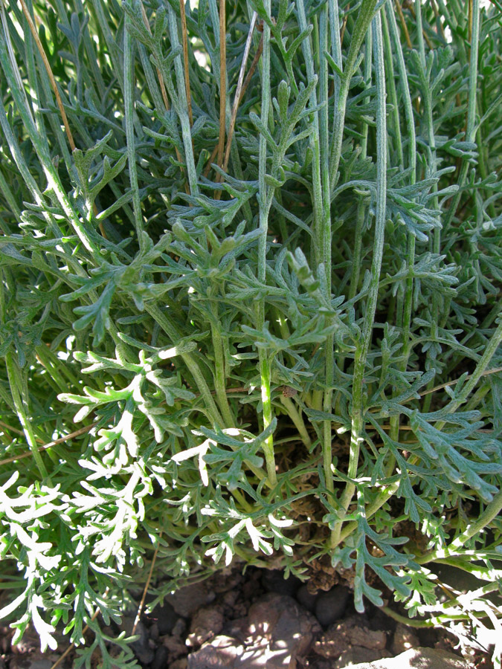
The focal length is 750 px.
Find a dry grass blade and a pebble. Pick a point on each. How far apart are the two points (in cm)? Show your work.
Dry grass blade: at (239, 91), depth ~ 26.1 cm
Pebble: at (190, 598), depth ~ 34.1 cm
Offset in the image plane ~ 20.7 cm
Depth offset = 34.1 - 26.1 = 8.0 cm
Distance = sqrt(offset in the image plane**2 + depth offset**2) = sqrt(20.7**2 + 8.0**2) = 22.2 cm
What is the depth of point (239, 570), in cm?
34.7
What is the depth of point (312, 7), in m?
0.28
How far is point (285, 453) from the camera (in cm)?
31.6
